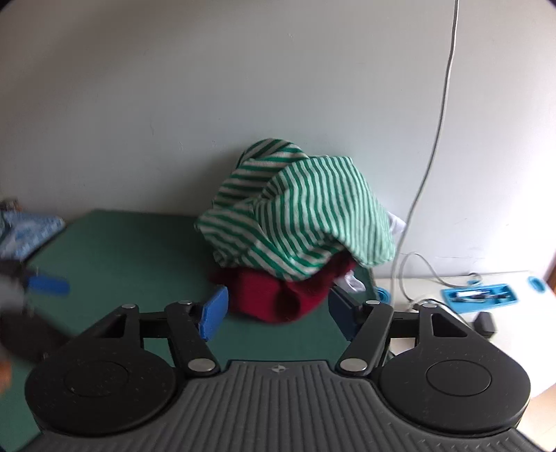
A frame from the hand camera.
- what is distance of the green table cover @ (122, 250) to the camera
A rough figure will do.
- around 20in
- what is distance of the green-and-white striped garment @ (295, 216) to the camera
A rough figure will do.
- around 17in
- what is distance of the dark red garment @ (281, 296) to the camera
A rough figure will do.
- around 16in
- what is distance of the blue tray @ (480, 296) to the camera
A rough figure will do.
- around 21in
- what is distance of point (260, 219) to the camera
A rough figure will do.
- around 17in
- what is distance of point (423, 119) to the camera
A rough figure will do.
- around 21in
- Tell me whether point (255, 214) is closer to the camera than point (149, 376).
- no
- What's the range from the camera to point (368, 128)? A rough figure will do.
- around 22in
